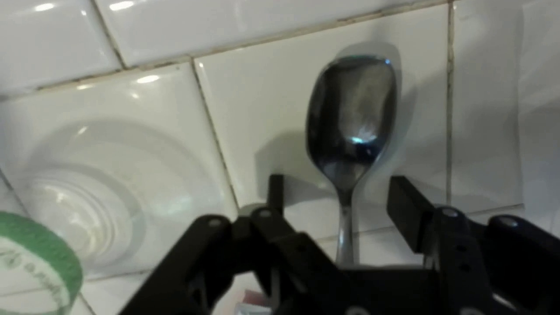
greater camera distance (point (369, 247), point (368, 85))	point (369, 247)
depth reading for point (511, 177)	163 millimeters
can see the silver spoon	yes
